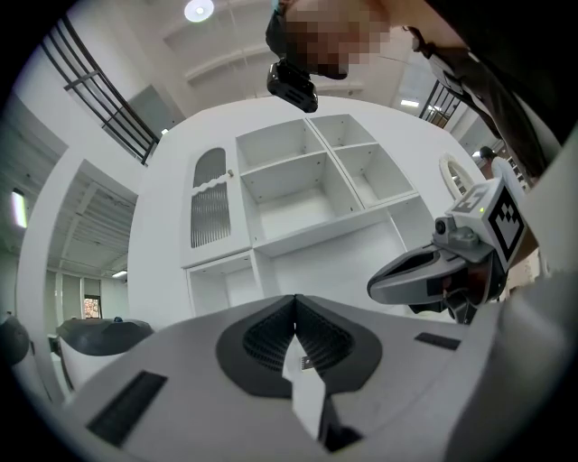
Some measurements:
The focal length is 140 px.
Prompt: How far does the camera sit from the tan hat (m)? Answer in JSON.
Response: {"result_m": null}

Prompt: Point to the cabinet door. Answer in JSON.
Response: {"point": [209, 207]}

